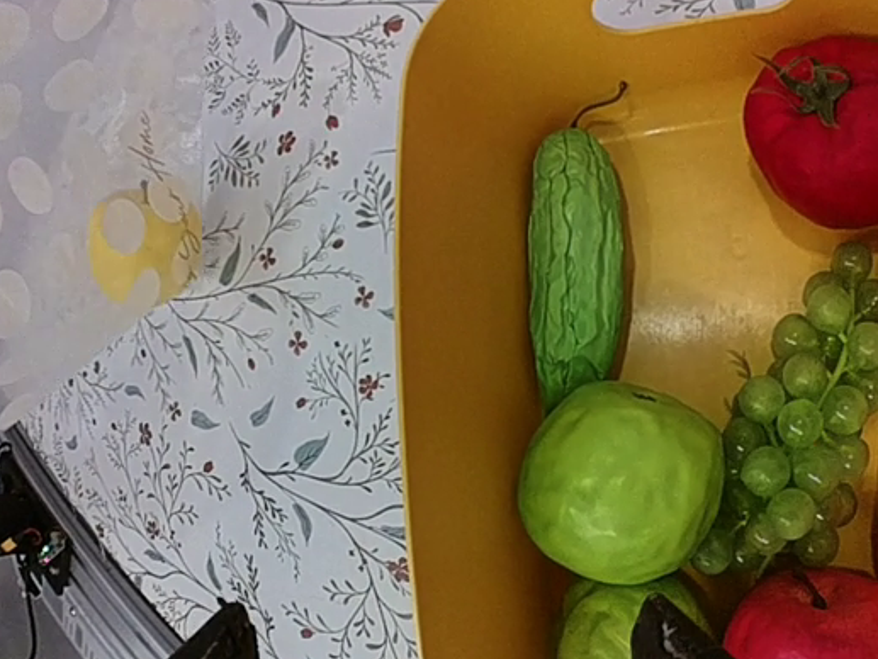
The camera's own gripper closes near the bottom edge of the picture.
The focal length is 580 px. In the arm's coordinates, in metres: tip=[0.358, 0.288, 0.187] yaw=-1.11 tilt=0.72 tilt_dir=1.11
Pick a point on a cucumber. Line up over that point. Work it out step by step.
Cucumber: at (573, 279)
Where the gripper would land: (583, 519)
Offset right in the image ~ -0.010 m
Offset up in the image ~ 0.088 m
Image right, in the arm's axes = (cos(yaw), sin(yaw)) = (cos(-1.11), sin(-1.11)) = (0.445, -0.896)
Image up, in the arm's axes = (-sin(yaw), cos(yaw)) = (0.896, 0.445)
Move = offset right * image right + offset up * image up = -0.010 * (0.445, -0.896) + 0.088 * (0.896, 0.445) = (0.074, 0.048) m
Target = tip + move = (0.358, 0.288) + (0.074, 0.048) = (0.432, 0.336) m
Distance to move = sqrt(0.074**2 + 0.048**2) = 0.088 m
Lined up already (within 0.02 m)? 0.088 >= 0.02, so no
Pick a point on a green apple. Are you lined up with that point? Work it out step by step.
Green apple: at (620, 481)
Where the gripper would land: (583, 519)
Offset right in the image ~ 0.012 m
Offset up in the image ~ 0.013 m
Image right, in the arm's axes = (cos(yaw), sin(yaw)) = (cos(-1.11), sin(-1.11)) = (0.445, -0.896)
Image up, in the arm's axes = (-sin(yaw), cos(yaw)) = (0.896, 0.445)
Move = offset right * image right + offset up * image up = 0.012 * (0.445, -0.896) + 0.013 * (0.896, 0.445) = (0.017, -0.005) m
Target = tip + move = (0.358, 0.288) + (0.017, -0.005) = (0.375, 0.283) m
Distance to move = sqrt(0.017**2 + (-0.005)**2) = 0.018 m
Lined up (within 0.02 m)? 0.018 < 0.02, so yes
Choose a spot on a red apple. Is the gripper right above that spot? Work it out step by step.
Red apple: at (816, 653)
Where the gripper would land: (583, 519)
Offset right in the image ~ 0.082 m
Offset up in the image ~ -0.049 m
Image right, in the arm's axes = (cos(yaw), sin(yaw)) = (cos(-1.11), sin(-1.11)) = (0.445, -0.896)
Image up, in the arm's axes = (-sin(yaw), cos(yaw)) = (0.896, 0.445)
Move = offset right * image right + offset up * image up = 0.082 * (0.445, -0.896) + (-0.049) * (0.896, 0.445) = (-0.007, -0.095) m
Target = tip + move = (0.358, 0.288) + (-0.007, -0.095) = (0.351, 0.193) m
Distance to move = sqrt((-0.007)**2 + (-0.095)**2) = 0.095 m
Lined up (within 0.02 m)? 0.095 >= 0.02, so no
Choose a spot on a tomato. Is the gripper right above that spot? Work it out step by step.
Tomato: at (841, 124)
Where the gripper would land: (583, 519)
Offset right in the image ~ 0.101 m
Offset up in the image ~ 0.126 m
Image right, in the arm's axes = (cos(yaw), sin(yaw)) = (cos(-1.11), sin(-1.11)) = (0.445, -0.896)
Image up, in the arm's axes = (-sin(yaw), cos(yaw)) = (0.896, 0.445)
Move = offset right * image right + offset up * image up = 0.101 * (0.445, -0.896) + 0.126 * (0.896, 0.445) = (0.158, -0.034) m
Target = tip + move = (0.358, 0.288) + (0.158, -0.034) = (0.516, 0.254) m
Distance to move = sqrt(0.158**2 + (-0.034)**2) = 0.162 m
Lined up (within 0.02 m)? 0.162 >= 0.02, so no
